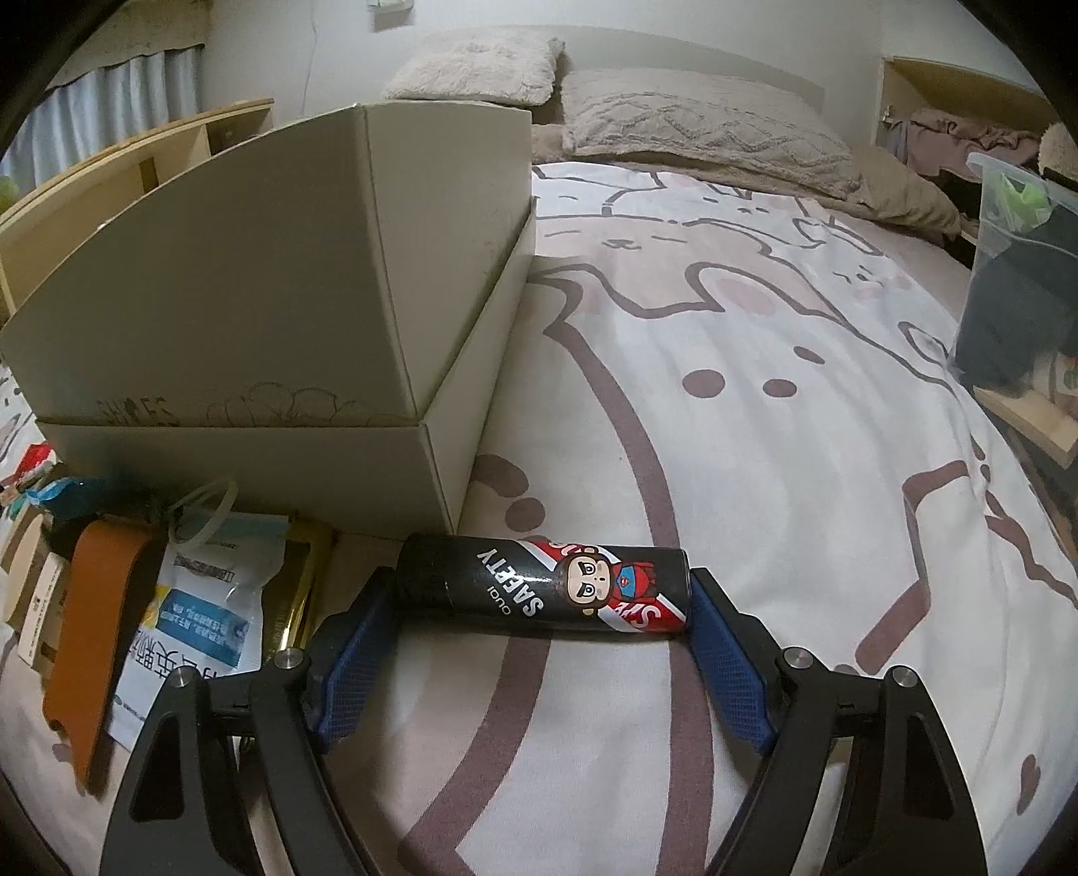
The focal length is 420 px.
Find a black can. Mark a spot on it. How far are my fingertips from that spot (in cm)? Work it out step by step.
Where the fingertips would meet: pixel (546, 578), depth ~ 12.9 cm
Black can: pixel (537, 582), depth ~ 10.2 cm
Forward = object depth - fingertip depth = 10.2 - 12.9 = -2.7 cm
Right of the fingertips ~ -0.3 cm
Down from the fingertips ~ -0.7 cm
Distance = sqrt(forward**2 + right**2 + down**2) = sqrt((-2.7)**2 + (-0.3)**2 + (-0.7)**2) = 2.8 cm
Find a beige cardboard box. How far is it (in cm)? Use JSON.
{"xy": [294, 321], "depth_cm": 7.1}
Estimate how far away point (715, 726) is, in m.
0.081
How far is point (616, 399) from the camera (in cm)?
16.6
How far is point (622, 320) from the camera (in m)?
0.215
